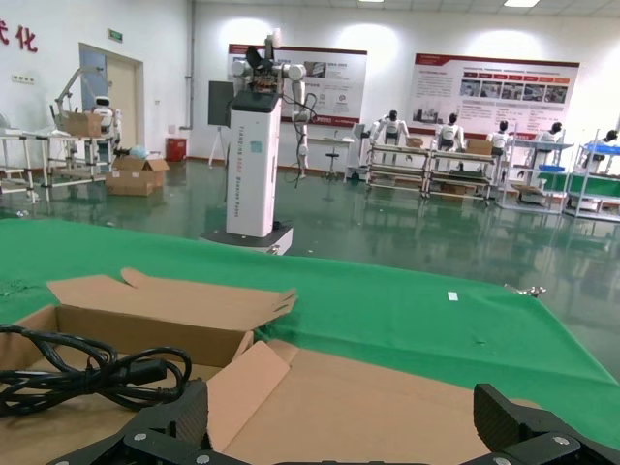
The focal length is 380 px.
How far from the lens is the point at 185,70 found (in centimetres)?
695.6

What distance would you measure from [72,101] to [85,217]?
8.048 feet

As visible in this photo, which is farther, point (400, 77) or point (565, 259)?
point (400, 77)

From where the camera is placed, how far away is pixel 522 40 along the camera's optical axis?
5.973 m

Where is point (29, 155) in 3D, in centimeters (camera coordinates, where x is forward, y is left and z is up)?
(443.6, 334.1, 93.8)

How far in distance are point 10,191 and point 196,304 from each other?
476.0 cm

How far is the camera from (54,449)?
1.039ft

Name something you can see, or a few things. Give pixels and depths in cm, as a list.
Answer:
- lid [387,397]: 40.6 cm

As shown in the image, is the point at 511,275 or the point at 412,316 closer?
the point at 412,316

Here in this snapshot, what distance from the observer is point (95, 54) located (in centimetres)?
543.9

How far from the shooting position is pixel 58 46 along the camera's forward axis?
4.934 m

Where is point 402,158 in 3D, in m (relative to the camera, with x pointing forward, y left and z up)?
(6.287, -1.497, 1.266)

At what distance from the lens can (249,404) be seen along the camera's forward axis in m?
0.349

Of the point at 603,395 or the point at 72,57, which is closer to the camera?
the point at 603,395

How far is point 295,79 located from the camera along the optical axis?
2571mm

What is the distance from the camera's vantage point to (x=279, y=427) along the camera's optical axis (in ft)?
1.123

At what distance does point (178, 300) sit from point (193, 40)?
7591 mm

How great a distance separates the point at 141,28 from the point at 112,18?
542mm
